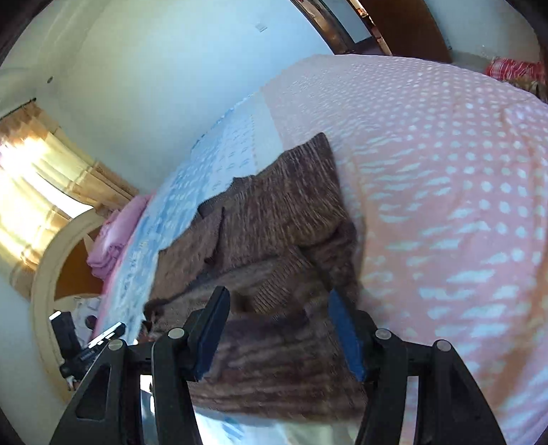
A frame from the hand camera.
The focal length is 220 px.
how far away is the spot at pixel <187, 242> from the camera in this shot
[1] 187mm
[2] 402mm
[3] 865mm
[4] 1861mm
Answer: 2
Which is farther away in this picture, the spot at pixel <358, 74> or the spot at pixel <241, 60>?
[1] the spot at pixel <358, 74>
[2] the spot at pixel <241, 60>
Answer: 2
So how far away from us is the spot at pixel <458, 173> in this picture?
[1] 68mm
[2] 138mm
Answer: 2
what depth is the spot at pixel <282, 418> at
[1] 30mm
[2] 48mm
[3] 120mm
[4] 76mm
Answer: 3
Where along the depth axis is the spot at pixel <269, 101>, counting from the camera?
[1] 722mm
[2] 1267mm
Answer: 1
